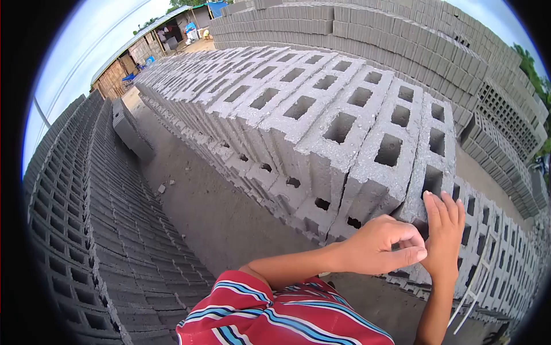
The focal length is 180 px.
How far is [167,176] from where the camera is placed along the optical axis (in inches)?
71.48

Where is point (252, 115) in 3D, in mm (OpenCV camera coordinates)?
(-89, -127, 346)

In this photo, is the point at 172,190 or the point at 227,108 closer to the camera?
the point at 227,108

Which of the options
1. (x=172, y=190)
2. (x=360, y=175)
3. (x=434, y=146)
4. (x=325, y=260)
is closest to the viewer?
(x=325, y=260)

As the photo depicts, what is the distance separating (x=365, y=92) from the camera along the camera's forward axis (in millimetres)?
370

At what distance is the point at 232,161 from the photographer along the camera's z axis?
560 millimetres

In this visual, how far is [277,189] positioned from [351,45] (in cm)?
221.6

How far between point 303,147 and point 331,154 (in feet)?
0.157

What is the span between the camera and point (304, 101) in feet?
1.230

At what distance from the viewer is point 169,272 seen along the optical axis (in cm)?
71.8

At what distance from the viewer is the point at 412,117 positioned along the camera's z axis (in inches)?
12.15

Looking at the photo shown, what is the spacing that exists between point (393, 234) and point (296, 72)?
469 millimetres

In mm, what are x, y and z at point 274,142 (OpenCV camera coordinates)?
(-43, -70, 360)

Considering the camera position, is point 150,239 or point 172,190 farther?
point 172,190

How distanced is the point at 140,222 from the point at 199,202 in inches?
27.63

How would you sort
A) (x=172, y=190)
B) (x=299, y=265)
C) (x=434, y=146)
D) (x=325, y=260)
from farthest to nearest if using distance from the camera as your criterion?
(x=172, y=190), (x=434, y=146), (x=299, y=265), (x=325, y=260)

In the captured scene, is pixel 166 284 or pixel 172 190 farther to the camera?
pixel 172 190

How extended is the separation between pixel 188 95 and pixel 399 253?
2.145 feet

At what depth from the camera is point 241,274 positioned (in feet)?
0.656

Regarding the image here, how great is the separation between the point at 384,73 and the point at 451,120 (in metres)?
0.228

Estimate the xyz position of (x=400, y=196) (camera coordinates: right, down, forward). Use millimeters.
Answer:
(158, 30, 228)

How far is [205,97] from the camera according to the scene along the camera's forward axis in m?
0.421

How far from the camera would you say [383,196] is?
0.268 metres
